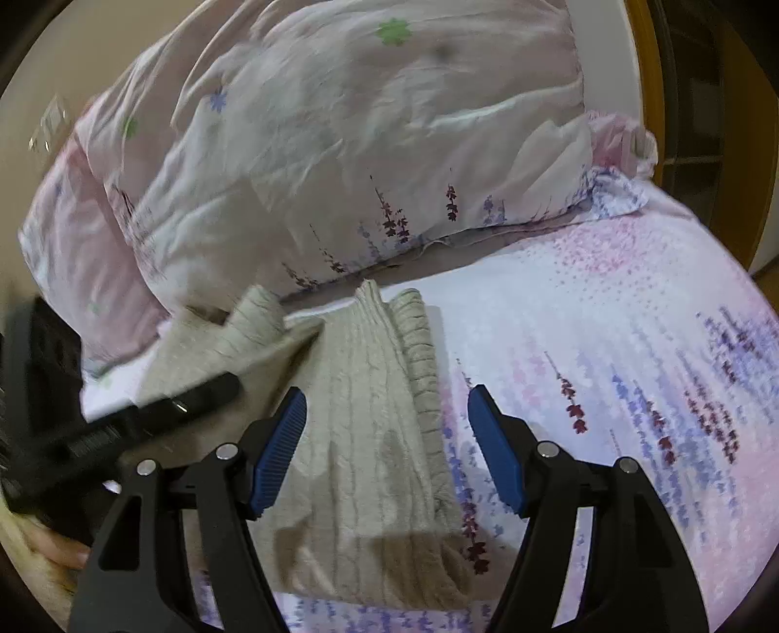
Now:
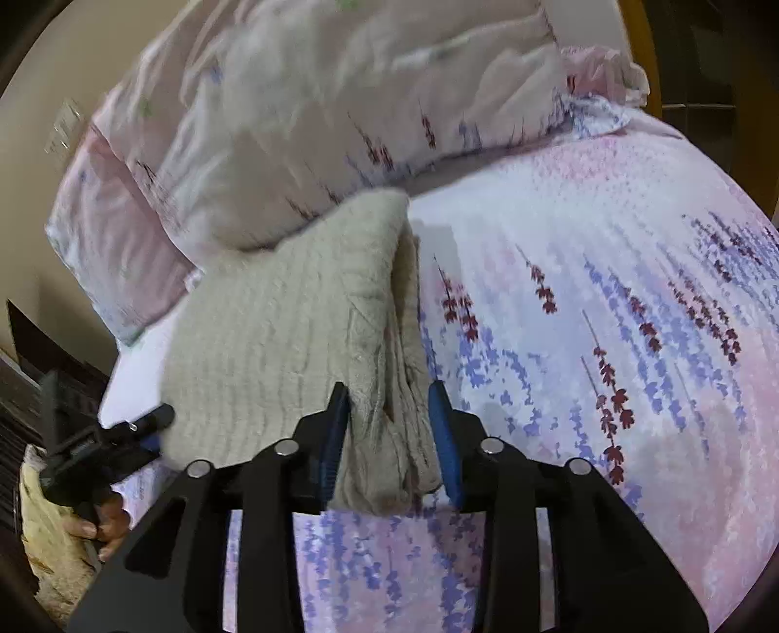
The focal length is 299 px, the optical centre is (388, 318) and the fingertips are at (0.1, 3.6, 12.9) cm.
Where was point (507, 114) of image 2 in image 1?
[536, 191]
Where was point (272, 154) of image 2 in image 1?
[272, 210]
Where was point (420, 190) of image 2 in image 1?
[435, 270]
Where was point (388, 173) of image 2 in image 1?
[400, 245]
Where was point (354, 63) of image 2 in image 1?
[388, 115]
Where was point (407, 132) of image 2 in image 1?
[431, 204]
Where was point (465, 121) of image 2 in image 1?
[492, 196]
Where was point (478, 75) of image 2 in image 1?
[517, 146]
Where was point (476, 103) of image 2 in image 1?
[510, 178]
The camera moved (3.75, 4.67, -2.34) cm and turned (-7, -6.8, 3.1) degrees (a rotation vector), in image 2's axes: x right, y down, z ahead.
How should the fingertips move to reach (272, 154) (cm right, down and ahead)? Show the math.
In image 1: (272, 210)
Lens distortion: too large to triangulate
Depth ≈ 23.0 cm
Right of the camera ≈ -10.7 cm
Down from the camera ≈ -15.1 cm
From the fingertips = (right, down, depth) − fingertips = (-10.7, -15.1, 23.0) − (0.1, 3.6, 12.9) = (-10.8, -18.7, 10.1) cm
Between the fingers? no
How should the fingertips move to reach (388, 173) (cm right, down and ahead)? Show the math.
In image 1: (400, 245)
Lens distortion: small
Corrected for the turn = (400, 245) rotated by (7, 6.8, -3.1) degrees = (432, 202)
Disparity in x = 432 − 388 = 44 px
Pixels from centre = 432 − 388 = 44 px
Depth = (focal length × move right − pixels from centre × move ahead) ÷ disparity = (299 × 3.75 − 44 × (-2.34)) ÷ 44 = (1121.25 − (-102.96)) ÷ 44 = 1224.21 ÷ 44 = 27.8 cm
Right of the camera ≈ 0.0 cm
Down from the camera ≈ -14.8 cm
From the fingertips = (right, down, depth) − fingertips = (0.0, -14.8, 27.8) − (0.1, 3.6, 12.9) = (-0.1, -18.4, 14.9) cm
Between the fingers? no
